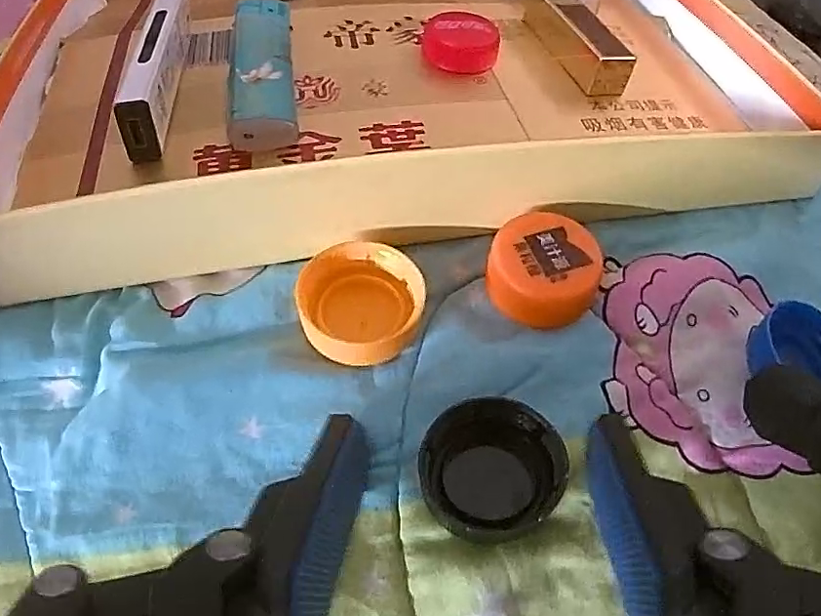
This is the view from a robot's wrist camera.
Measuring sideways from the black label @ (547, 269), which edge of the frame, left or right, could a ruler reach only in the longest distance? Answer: Left.
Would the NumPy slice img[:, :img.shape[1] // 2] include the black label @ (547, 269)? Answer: No.
